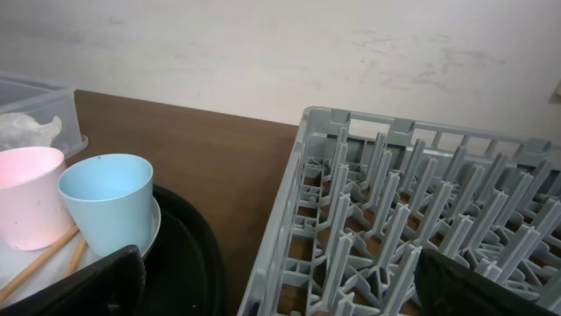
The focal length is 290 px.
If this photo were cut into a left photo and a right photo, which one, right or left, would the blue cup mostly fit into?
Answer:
left
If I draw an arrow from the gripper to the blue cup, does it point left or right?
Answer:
left
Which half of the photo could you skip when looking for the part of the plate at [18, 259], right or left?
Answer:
right
